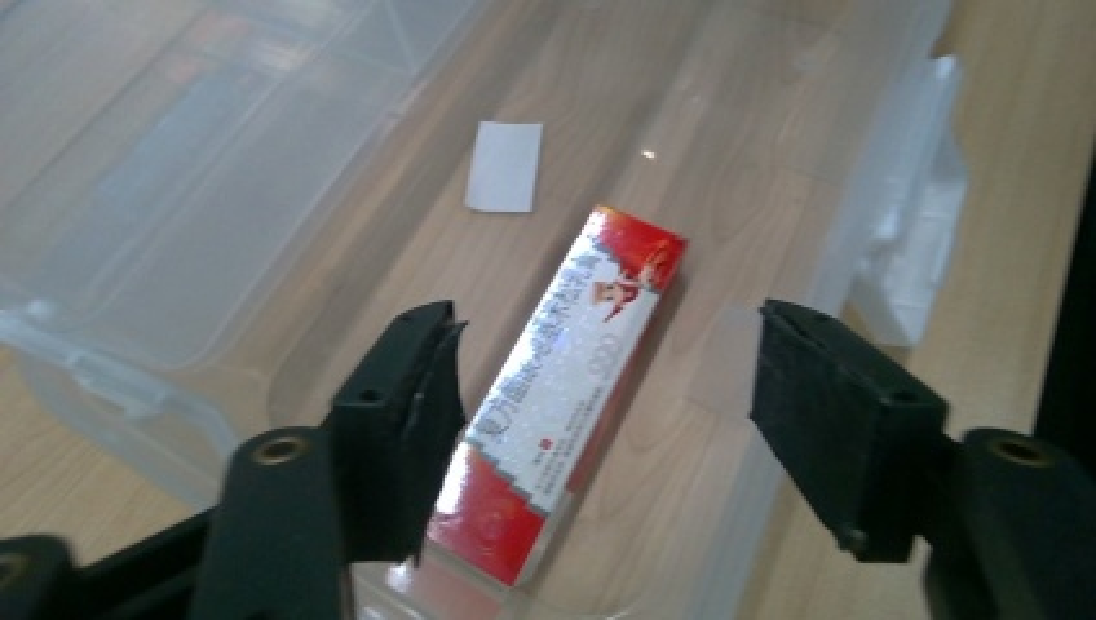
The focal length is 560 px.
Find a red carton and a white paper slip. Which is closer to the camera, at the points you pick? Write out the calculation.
Red carton: at (526, 448), depth ≈ 19.2 cm
White paper slip: at (507, 143), depth ≈ 27.3 cm
Comparison: 19.2 < 27.3
Answer: red carton
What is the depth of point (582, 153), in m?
0.27
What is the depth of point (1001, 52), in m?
0.27
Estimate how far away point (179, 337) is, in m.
0.26
